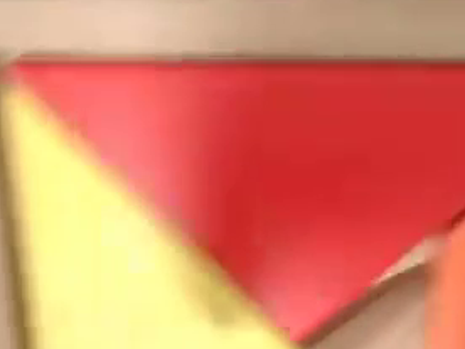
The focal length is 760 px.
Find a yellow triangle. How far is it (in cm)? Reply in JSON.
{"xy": [125, 306], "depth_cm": 13.7}
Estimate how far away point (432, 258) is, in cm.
13.2
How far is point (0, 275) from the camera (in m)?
0.136
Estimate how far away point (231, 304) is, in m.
0.135
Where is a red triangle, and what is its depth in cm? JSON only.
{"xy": [305, 172], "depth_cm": 12.6}
